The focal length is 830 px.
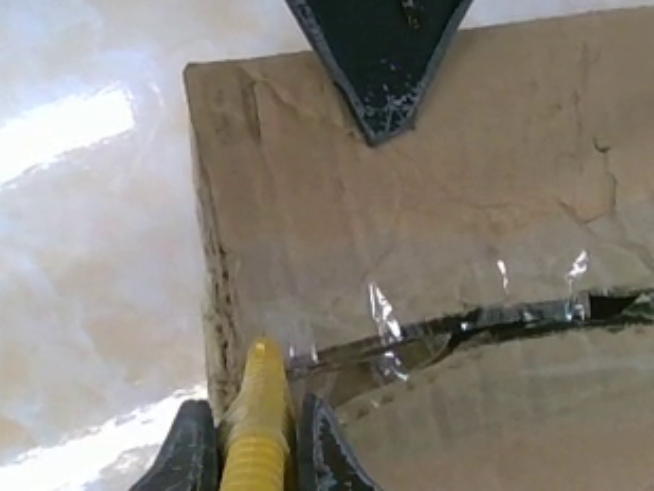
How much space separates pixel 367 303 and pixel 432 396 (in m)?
0.029

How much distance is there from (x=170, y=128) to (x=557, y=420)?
18.6 centimetres

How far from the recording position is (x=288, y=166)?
22.2cm

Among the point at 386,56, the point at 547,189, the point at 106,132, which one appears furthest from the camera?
the point at 106,132

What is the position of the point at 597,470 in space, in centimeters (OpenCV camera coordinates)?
(6.9, 5.8, 21.0)

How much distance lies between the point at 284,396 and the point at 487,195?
10.8cm

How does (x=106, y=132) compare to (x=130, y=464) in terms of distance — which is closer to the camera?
(x=130, y=464)

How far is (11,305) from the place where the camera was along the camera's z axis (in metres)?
0.299

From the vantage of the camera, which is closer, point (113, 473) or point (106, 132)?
point (113, 473)

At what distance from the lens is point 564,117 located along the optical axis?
0.771ft

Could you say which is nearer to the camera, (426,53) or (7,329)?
(426,53)

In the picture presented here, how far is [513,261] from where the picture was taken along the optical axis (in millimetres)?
225

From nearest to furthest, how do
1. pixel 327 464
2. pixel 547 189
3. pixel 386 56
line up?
pixel 327 464, pixel 386 56, pixel 547 189

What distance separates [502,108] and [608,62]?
33mm

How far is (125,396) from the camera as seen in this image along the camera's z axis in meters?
0.296

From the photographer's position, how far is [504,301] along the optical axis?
0.726ft

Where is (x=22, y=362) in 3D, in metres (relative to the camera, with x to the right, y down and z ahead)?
(-0.111, 0.043, 0.294)

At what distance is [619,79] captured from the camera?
0.238m

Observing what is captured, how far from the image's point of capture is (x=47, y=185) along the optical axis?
12.27 inches

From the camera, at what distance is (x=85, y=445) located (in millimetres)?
290

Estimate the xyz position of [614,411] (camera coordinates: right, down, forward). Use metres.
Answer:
(0.074, 0.043, 0.214)

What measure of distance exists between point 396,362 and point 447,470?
0.099 feet

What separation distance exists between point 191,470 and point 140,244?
0.213 m
